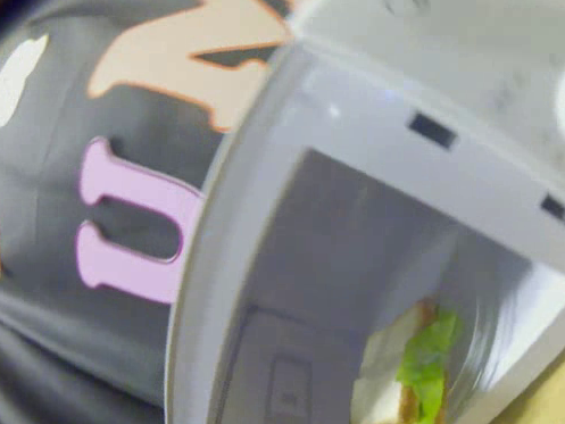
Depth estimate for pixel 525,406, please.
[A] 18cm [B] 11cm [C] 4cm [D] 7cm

[A]

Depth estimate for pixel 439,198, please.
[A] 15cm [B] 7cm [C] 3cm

[A]

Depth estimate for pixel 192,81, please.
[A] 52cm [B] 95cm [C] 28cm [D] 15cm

[A]

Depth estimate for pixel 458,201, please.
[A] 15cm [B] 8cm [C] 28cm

[A]

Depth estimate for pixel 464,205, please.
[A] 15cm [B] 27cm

[A]

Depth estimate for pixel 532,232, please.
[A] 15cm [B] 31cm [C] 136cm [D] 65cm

[A]

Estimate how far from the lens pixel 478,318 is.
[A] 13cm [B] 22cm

[B]

